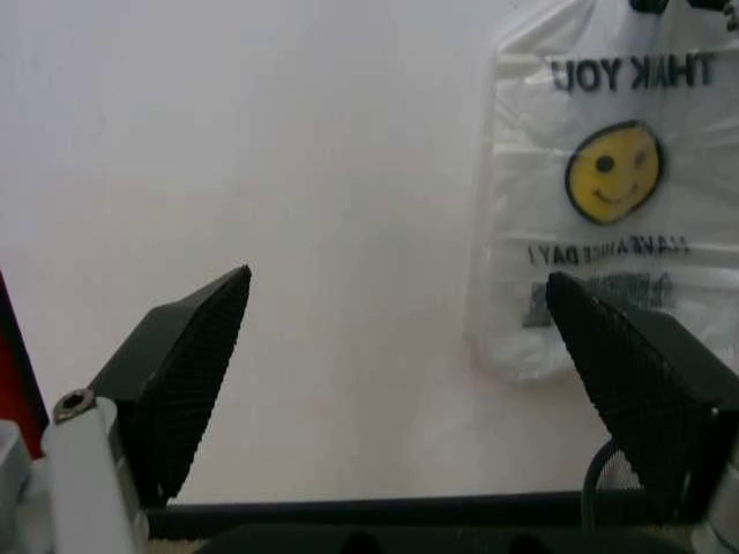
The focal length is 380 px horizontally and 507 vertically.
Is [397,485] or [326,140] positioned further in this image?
[397,485]

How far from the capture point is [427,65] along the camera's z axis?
42.2 cm

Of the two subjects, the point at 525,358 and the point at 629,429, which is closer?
the point at 629,429

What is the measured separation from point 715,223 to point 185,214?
2.081 feet

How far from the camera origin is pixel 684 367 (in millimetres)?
78

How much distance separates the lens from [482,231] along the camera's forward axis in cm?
44.3

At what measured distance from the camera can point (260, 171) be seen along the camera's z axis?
1.495 feet

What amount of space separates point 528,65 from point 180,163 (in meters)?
0.41

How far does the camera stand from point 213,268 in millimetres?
489

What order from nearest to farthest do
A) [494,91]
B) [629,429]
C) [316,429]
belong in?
[629,429]
[494,91]
[316,429]

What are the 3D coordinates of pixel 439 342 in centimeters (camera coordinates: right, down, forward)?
(9.9, 6.1, 50.8)

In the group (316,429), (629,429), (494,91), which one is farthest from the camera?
(316,429)

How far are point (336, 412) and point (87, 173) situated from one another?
39.5 cm

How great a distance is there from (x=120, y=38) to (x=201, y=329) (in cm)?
45.7

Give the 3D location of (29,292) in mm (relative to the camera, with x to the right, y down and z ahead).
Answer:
(-455, 11, 506)

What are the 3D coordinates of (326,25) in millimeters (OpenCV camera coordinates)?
(-44, -211, 413)

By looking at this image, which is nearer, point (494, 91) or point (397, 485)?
point (494, 91)

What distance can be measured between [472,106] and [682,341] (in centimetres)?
38.5

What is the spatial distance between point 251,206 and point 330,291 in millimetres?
128

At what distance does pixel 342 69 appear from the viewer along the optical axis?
16.71 inches

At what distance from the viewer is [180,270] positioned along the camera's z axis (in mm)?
491

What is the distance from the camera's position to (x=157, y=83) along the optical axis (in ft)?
1.42

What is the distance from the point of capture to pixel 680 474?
3.01 inches
